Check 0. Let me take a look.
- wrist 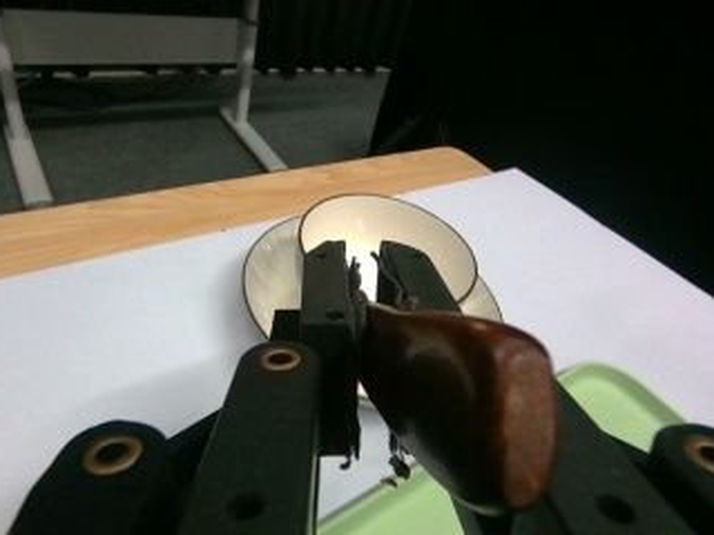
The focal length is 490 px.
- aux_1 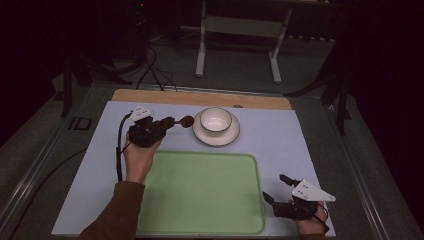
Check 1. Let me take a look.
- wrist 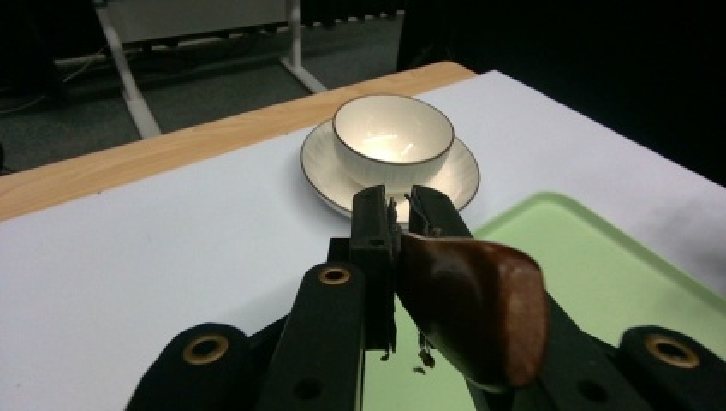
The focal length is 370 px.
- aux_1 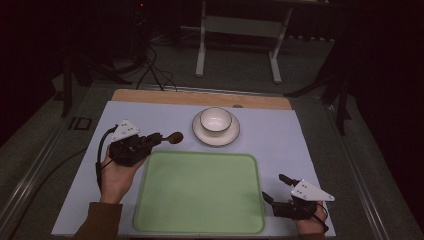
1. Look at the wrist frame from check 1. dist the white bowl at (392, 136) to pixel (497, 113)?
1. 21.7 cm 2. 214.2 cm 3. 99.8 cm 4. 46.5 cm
1. 21.7 cm
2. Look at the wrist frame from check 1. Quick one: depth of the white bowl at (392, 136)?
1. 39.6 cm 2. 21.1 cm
1. 39.6 cm
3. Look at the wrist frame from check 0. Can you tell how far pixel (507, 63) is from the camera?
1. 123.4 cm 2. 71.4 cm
1. 123.4 cm
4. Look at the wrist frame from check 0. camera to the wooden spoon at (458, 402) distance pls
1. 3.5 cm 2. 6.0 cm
2. 6.0 cm
